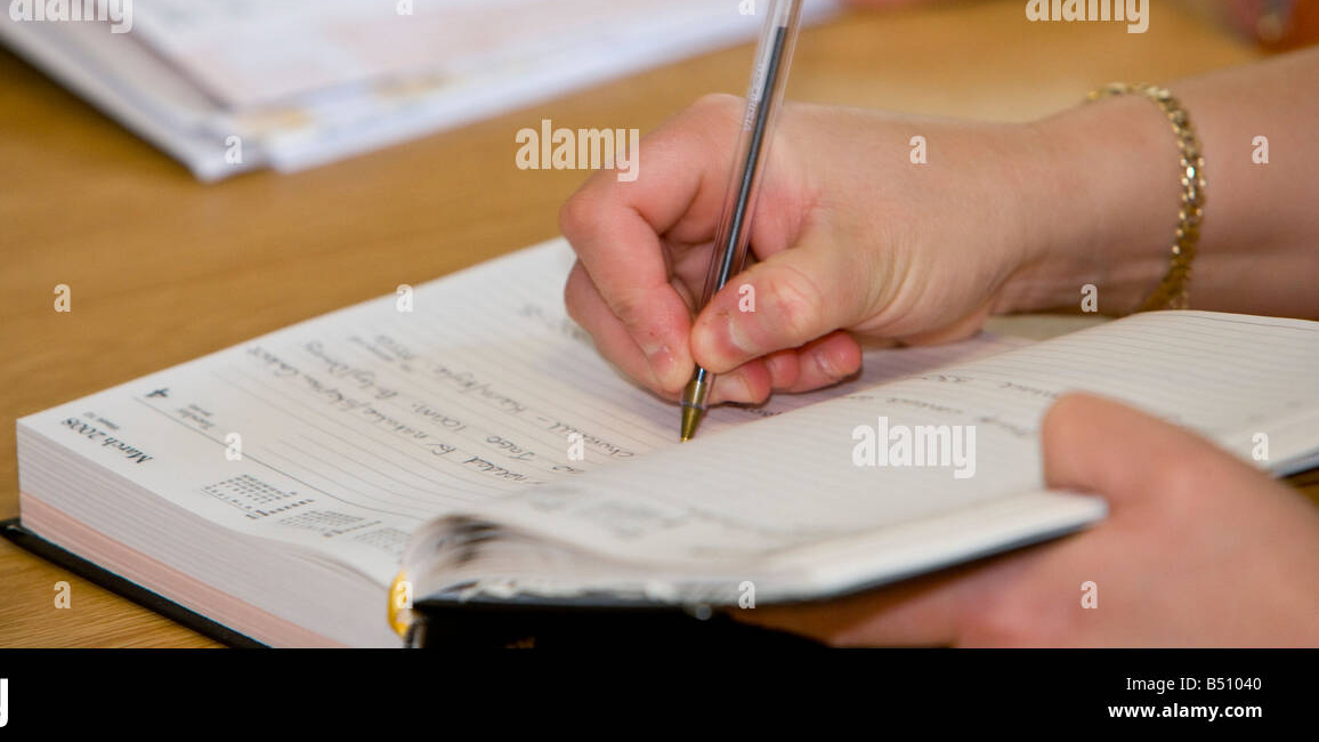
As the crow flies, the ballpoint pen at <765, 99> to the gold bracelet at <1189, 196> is 0.126 m.
